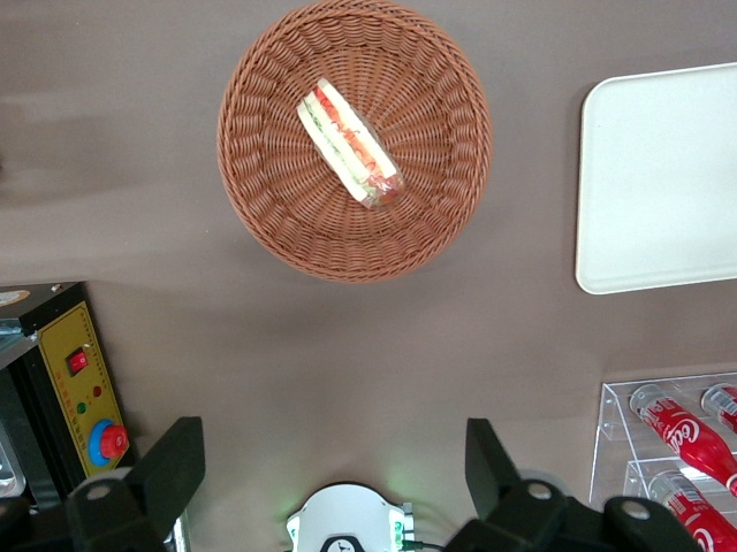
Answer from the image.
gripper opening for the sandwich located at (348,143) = 51mm.
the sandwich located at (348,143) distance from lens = 433mm.
